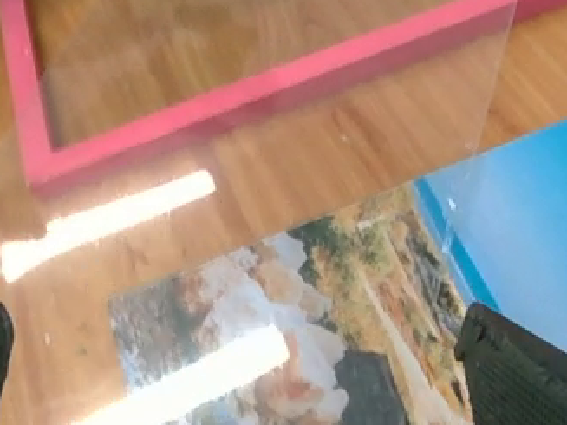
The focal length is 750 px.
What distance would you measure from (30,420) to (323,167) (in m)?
0.226

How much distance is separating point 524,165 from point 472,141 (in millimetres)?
36

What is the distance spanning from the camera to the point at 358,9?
53.5 cm

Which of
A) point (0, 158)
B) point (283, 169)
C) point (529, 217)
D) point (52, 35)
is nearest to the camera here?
point (529, 217)

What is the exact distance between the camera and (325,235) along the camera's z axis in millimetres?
432

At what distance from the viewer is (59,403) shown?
408 mm

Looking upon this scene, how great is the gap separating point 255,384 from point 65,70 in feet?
0.972

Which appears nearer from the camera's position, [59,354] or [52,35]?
[59,354]

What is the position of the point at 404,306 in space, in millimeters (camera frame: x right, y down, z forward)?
(65, 50, 400)

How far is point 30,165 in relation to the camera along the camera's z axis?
484mm

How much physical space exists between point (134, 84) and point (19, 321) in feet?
0.622

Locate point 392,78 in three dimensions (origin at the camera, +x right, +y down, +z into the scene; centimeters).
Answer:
(7.1, -8.7, 49.3)

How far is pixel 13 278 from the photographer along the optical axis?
18.10 inches

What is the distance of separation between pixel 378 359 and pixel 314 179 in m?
0.125

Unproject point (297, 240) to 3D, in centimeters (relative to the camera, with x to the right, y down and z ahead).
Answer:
(0.8, 1.6, 43.3)

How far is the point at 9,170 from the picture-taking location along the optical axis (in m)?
0.509

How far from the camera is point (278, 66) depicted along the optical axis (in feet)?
1.615

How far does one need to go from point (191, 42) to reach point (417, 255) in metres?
0.244

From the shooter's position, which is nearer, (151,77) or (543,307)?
(543,307)

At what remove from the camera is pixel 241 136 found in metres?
0.489

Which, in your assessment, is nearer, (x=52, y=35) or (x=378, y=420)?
(x=378, y=420)

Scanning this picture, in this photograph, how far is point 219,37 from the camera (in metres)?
0.544

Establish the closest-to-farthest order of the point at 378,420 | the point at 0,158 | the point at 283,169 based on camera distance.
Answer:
the point at 378,420 → the point at 283,169 → the point at 0,158
